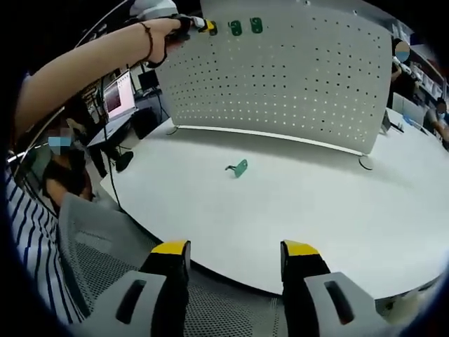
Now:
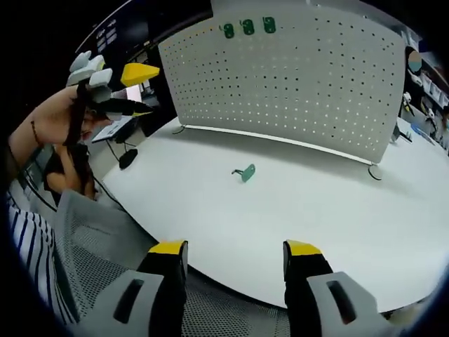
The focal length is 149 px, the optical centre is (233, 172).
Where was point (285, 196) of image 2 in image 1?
[277, 189]
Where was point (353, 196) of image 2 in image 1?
[344, 185]
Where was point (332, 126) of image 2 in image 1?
[321, 119]
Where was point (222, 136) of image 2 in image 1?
[214, 135]
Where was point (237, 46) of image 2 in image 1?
[226, 47]
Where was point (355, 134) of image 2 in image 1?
[344, 126]
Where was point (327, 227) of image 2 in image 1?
[319, 216]
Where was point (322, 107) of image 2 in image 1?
[310, 101]
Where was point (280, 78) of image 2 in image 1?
[268, 76]
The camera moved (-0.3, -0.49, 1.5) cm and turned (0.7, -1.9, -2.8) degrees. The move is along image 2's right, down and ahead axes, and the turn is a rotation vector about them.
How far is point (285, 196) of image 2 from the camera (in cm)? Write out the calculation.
Match in image 1: (277, 189)
Lens distortion: small
With the camera's turn undone = (277, 189) rotated by (-0.7, 1.9, 2.8) degrees = (282, 193)
Disparity in x = 282 - 285 = -3 px, too small to triangulate
Depth ≈ 26.6 cm
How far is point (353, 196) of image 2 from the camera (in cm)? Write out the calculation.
Match in image 1: (344, 185)
Lens distortion: too large to triangulate
Depth ≈ 23.1 cm
